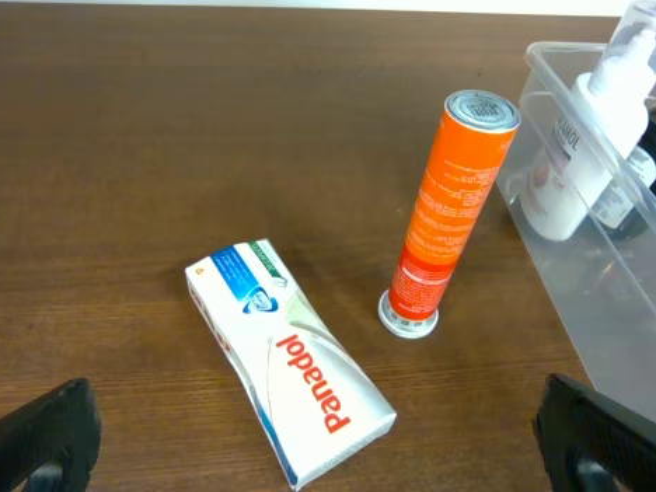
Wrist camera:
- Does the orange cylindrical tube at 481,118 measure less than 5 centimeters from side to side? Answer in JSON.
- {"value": true}
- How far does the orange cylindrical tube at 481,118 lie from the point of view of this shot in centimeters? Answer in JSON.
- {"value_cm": 16.0}
